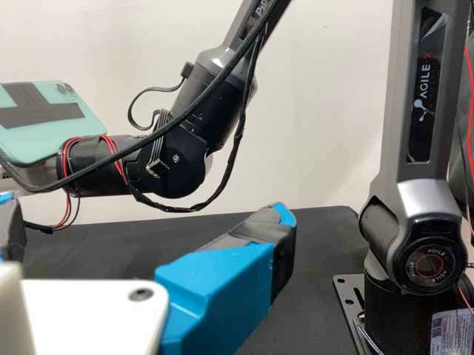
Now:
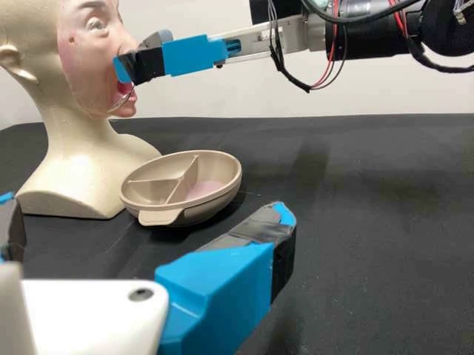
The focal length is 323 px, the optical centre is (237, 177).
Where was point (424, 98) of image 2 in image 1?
[260, 196]
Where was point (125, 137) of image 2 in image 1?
out of view
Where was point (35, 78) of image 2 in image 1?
out of view
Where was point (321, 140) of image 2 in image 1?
[167, 245]
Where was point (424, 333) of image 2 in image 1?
out of view
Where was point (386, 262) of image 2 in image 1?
out of view
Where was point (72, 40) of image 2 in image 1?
out of view
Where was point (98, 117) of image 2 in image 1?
out of view
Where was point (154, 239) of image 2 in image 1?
out of view
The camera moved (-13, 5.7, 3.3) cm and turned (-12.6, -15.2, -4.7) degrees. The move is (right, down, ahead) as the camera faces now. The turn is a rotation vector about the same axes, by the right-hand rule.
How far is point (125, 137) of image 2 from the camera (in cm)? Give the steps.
In image 1: out of view, so can't triangulate
Estimated depth ~ 58.2 cm
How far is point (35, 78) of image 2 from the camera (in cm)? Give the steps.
In image 1: out of view, so can't triangulate
Estimated depth ~ 42.8 cm
